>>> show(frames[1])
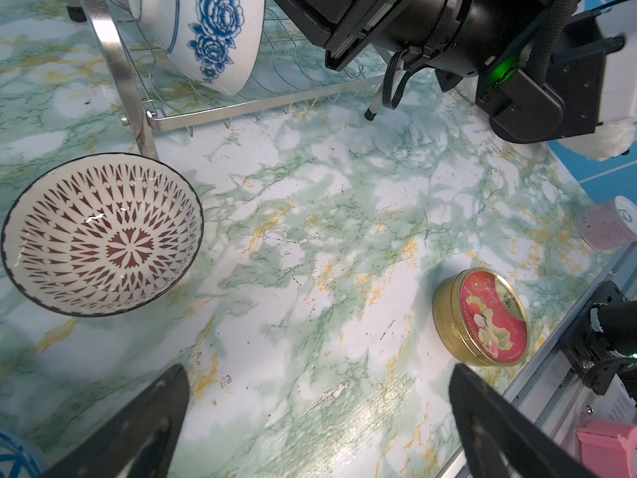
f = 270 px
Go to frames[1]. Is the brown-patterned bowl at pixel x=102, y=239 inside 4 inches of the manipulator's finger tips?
No
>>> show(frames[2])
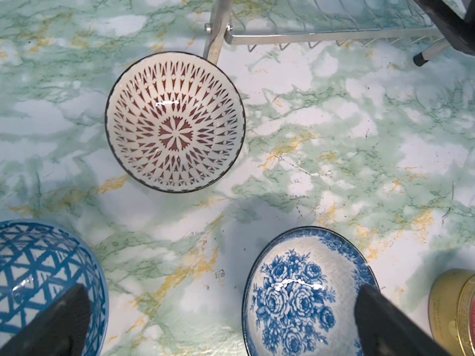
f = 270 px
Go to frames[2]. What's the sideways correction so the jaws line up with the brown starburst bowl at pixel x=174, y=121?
It's 1.6 inches left.
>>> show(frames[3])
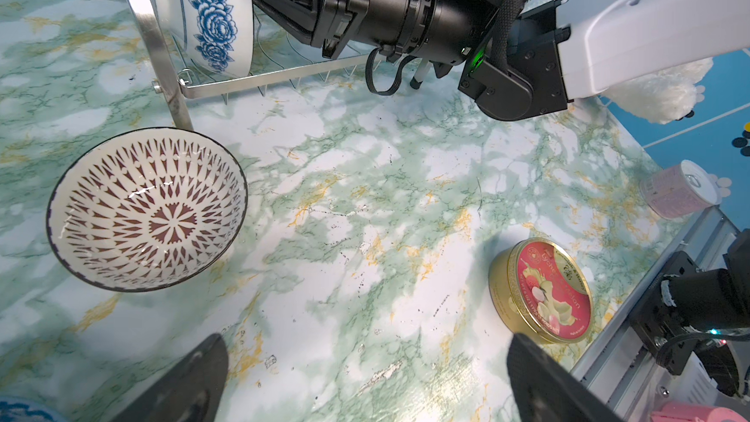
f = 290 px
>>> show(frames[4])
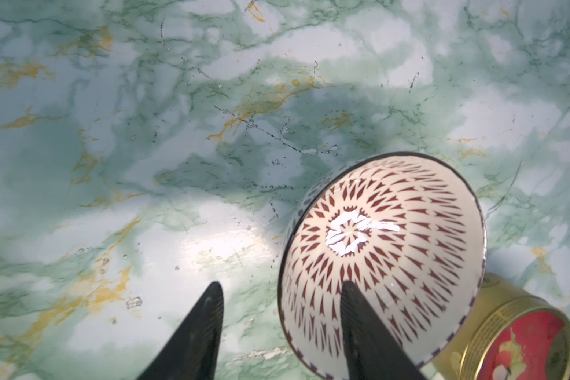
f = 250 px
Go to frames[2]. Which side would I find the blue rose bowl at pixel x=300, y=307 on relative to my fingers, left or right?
Confirmed: right.
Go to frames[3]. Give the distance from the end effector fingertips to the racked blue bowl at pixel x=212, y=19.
The fingertips are 8.6 inches from the racked blue bowl at pixel x=212, y=19.
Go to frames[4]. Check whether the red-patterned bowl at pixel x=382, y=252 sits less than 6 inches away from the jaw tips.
Yes
